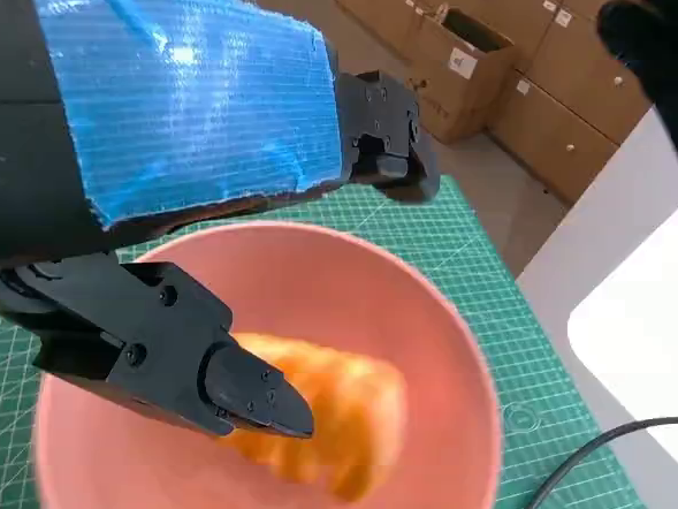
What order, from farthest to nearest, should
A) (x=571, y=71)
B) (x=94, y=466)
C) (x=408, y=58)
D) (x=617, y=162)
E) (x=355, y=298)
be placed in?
1. (x=408, y=58)
2. (x=571, y=71)
3. (x=617, y=162)
4. (x=355, y=298)
5. (x=94, y=466)

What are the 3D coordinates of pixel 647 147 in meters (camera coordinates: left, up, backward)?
(-0.528, 0.182, -0.761)

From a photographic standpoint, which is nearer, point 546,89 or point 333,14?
point 546,89

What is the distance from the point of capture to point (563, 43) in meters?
1.508

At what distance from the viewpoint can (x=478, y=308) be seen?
37.4cm

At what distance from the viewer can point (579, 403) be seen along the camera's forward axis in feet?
1.078

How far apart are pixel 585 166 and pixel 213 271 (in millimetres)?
1650

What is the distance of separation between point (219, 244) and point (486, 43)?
5.748 ft

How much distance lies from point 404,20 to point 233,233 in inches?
83.70

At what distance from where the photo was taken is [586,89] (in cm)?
148.9

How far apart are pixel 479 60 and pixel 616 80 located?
0.434 metres

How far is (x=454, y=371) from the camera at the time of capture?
0.770ft

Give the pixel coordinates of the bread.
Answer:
[320, 419]

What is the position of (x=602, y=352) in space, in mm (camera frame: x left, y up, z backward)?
(-562, -210, -940)

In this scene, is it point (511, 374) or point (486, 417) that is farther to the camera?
point (511, 374)

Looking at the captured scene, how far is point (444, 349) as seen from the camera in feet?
0.793

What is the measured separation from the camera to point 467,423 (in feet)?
0.713

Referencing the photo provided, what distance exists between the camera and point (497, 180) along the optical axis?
170.1cm
